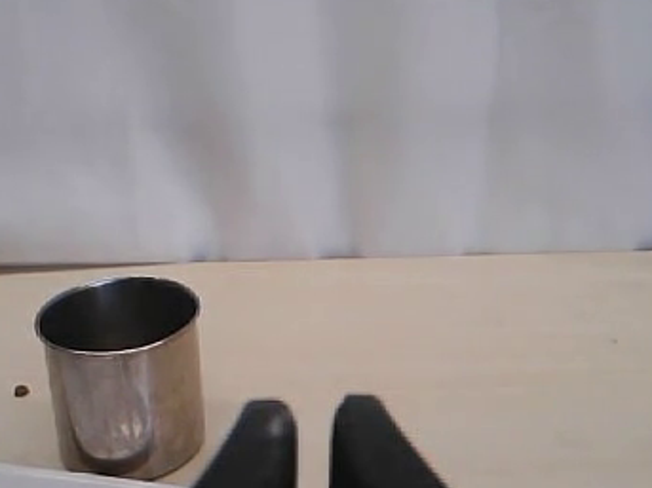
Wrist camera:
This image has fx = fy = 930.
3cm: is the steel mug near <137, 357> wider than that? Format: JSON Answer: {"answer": true}
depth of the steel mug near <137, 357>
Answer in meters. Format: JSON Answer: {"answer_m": 0.450}
